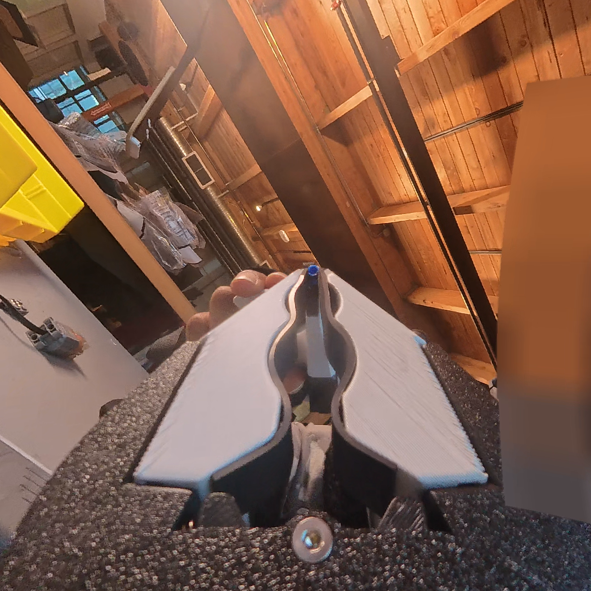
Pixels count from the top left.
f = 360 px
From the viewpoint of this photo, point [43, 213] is 0.52m away.
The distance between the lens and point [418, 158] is 3.09m.
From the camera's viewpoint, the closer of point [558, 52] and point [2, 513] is point [2, 513].
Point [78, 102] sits 5.26m from the camera.
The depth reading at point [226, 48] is 3.94m.
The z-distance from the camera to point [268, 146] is 4.31m.
